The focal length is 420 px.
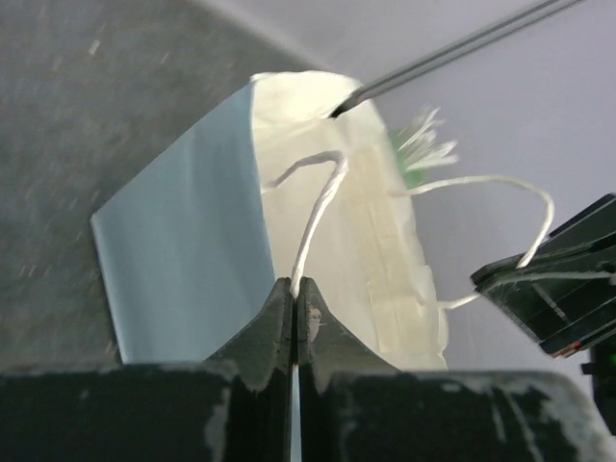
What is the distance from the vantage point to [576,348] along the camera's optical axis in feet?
0.88

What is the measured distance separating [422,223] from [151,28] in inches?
25.62

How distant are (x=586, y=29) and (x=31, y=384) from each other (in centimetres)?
97.6

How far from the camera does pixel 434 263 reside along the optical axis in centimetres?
90.6

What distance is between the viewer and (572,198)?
75.9 centimetres

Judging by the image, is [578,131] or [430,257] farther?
[430,257]

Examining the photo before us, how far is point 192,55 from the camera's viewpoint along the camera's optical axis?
590mm

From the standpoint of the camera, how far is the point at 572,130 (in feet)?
2.51

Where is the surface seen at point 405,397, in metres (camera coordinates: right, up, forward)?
(0.007, -0.013, 0.032)

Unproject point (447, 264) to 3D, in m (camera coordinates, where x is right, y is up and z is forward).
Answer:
(0.296, -0.071, 0.891)

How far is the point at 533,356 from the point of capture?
783 millimetres

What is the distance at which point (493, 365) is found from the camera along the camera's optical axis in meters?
0.82

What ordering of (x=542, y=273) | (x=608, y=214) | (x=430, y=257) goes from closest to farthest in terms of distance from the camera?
(x=542, y=273) → (x=608, y=214) → (x=430, y=257)

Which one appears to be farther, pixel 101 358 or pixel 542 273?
pixel 101 358

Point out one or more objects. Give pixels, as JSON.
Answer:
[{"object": "bag", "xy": [175, 251]}]

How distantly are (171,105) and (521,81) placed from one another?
67.3 cm

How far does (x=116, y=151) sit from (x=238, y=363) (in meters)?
0.46

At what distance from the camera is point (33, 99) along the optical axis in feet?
1.33
